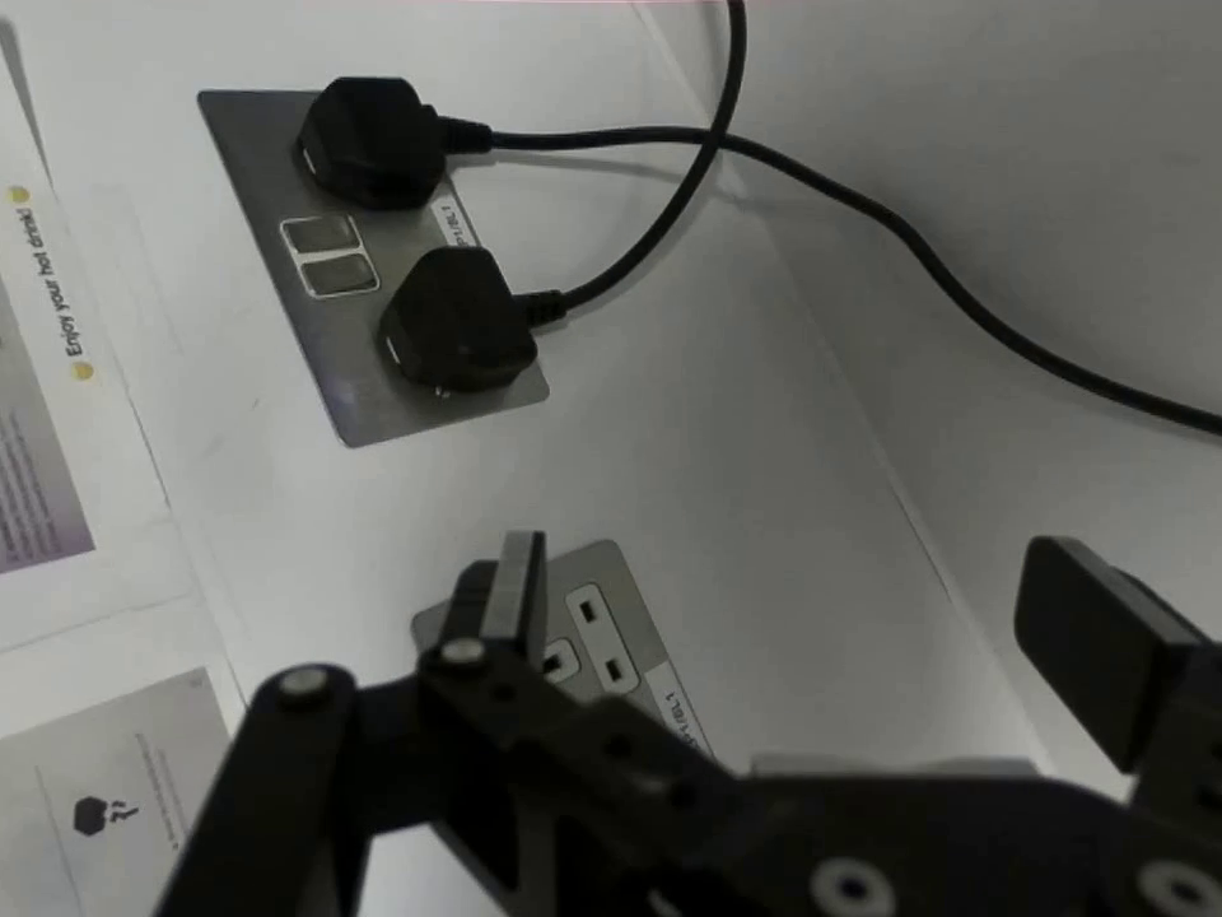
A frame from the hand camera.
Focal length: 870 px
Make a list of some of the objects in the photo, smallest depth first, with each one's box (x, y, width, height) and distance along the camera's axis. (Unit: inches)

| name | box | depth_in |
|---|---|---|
| black power plug | [379, 247, 158, 145] | 11.8 |
| black power plug | [298, 78, 192, 132] | 12.5 |
| black power cable | [516, 0, 231, 326] | 13.3 |

